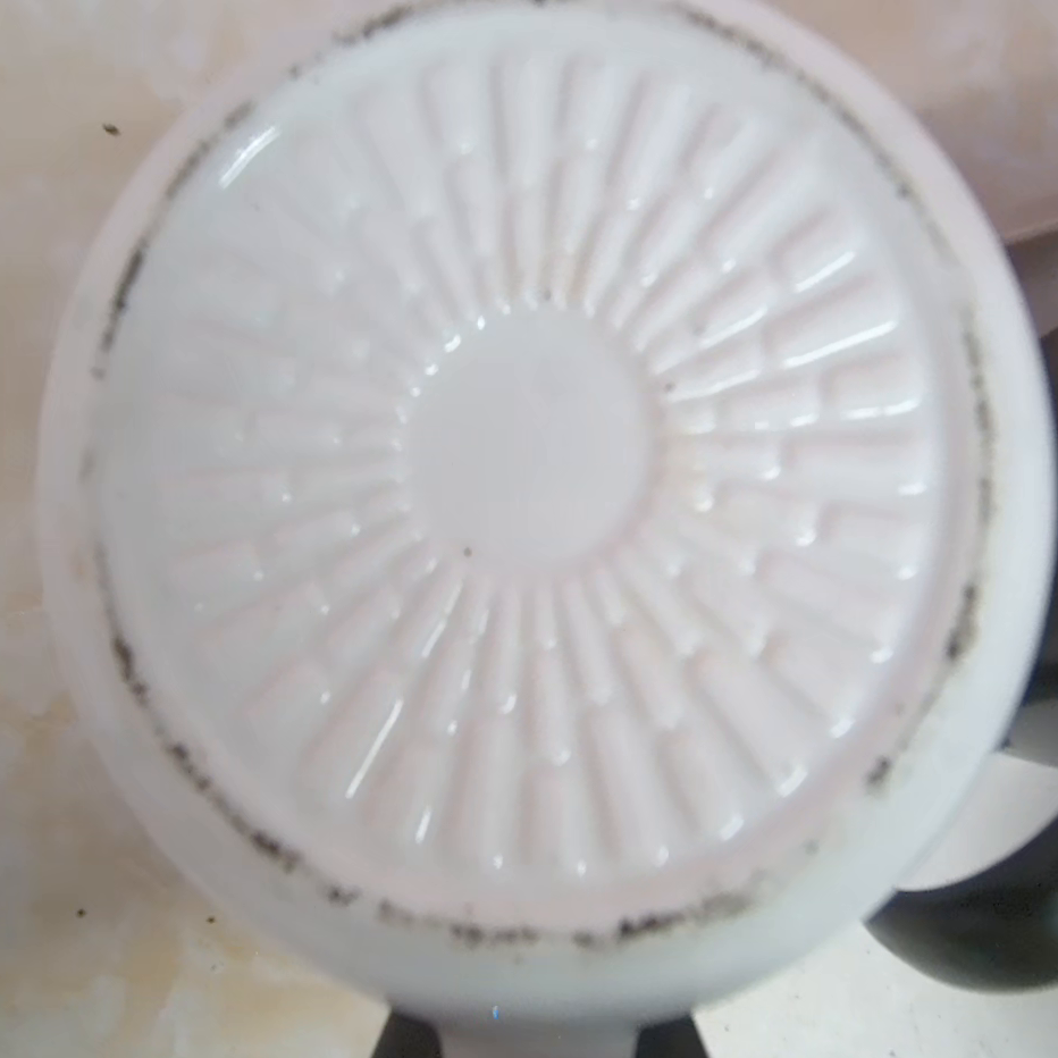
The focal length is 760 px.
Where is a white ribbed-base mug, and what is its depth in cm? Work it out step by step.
Pixel: (546, 472)
Edge pixels: (228, 81), (869, 912)
Size in the image = √((869 - 228)² + (912 - 81)²) = 1049 px
Real size ≈ 8.3 cm
Depth = focal length · real size / size in the image = 760 · 8.3 / 1049 = 6.0 cm
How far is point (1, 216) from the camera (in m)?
0.202
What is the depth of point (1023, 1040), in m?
0.163
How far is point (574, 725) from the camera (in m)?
0.061
